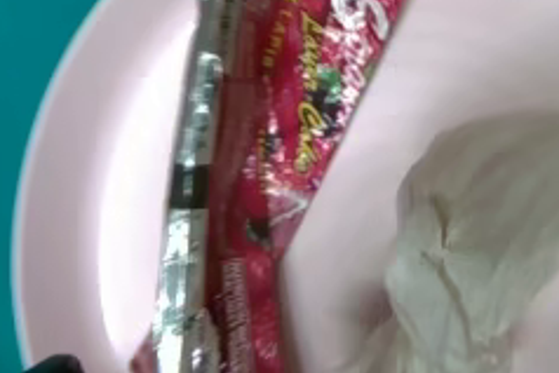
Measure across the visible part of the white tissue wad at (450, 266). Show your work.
Actual size ≈ 3.5 cm
Edges: (397, 235), (527, 311)
Size in pixels = √((527 − 397)² + (311 − 235)²) = 151 px
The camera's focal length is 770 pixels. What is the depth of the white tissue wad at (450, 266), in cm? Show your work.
Depth = focal length × actual size ÷ size in pixels = 770 × 3.5 ÷ 151 = 17.8 cm
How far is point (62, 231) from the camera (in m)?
0.191
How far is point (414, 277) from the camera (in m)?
0.180
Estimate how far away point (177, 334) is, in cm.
16.3
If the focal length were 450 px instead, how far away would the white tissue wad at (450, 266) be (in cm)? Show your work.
Depth = focal length × actual size ÷ size in pixels = 450 × 3.5 ÷ 151 = 10.4 cm
